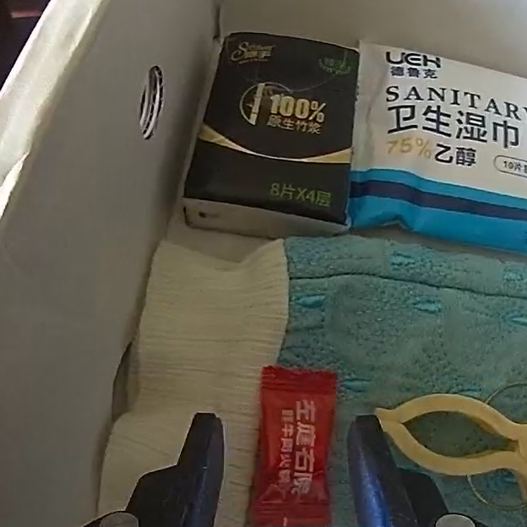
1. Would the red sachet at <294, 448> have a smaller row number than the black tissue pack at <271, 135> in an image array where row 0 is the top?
no
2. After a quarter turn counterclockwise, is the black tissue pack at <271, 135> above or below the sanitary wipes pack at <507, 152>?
below
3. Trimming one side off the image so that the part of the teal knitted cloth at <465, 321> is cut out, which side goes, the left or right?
right
